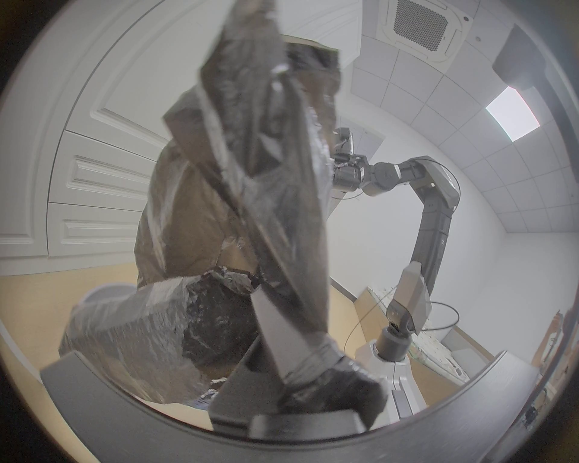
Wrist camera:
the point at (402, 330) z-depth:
0.27m
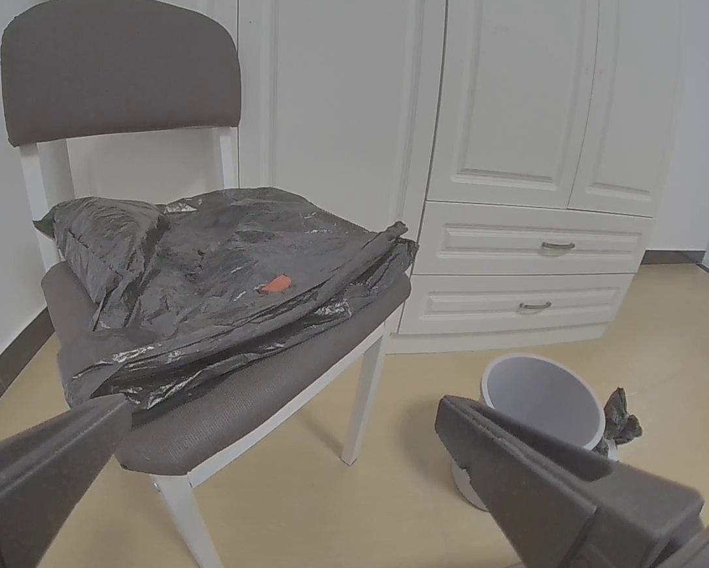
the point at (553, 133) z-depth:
0.69m
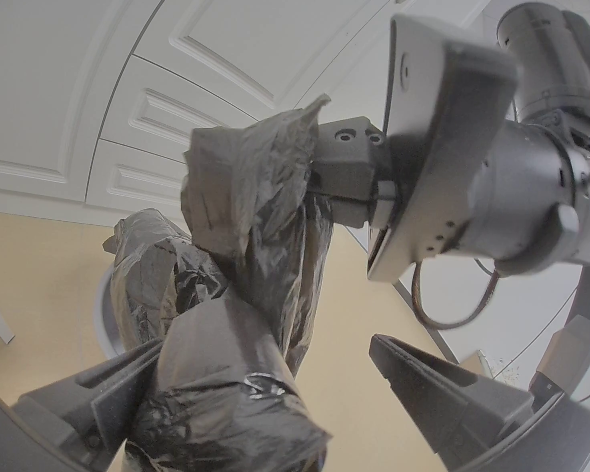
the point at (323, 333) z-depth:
0.78m
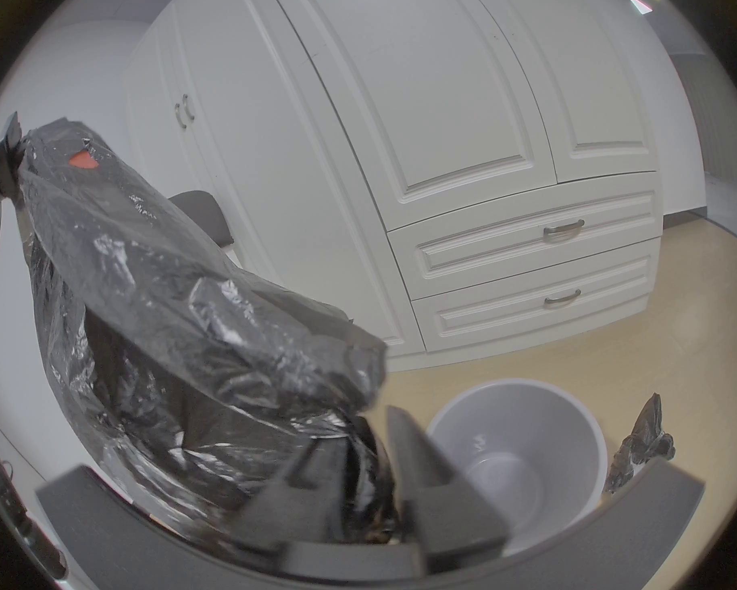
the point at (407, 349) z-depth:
0.61m
